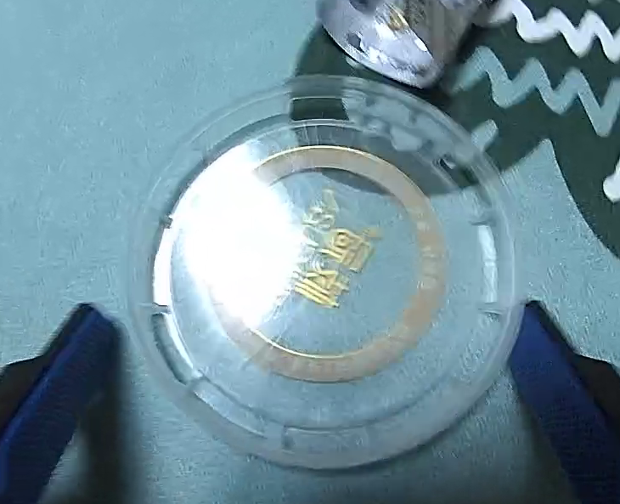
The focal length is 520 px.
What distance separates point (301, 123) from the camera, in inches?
It's about 5.2 in away.
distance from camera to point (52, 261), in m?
Point (52, 261) sits about 0.123 m away.
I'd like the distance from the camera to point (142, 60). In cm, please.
13.8 cm, roughly.
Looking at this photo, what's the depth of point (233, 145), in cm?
Point (233, 145) sits about 13.0 cm away.
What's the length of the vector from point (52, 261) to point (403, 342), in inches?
roughly 3.5 in
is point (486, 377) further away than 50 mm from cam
yes
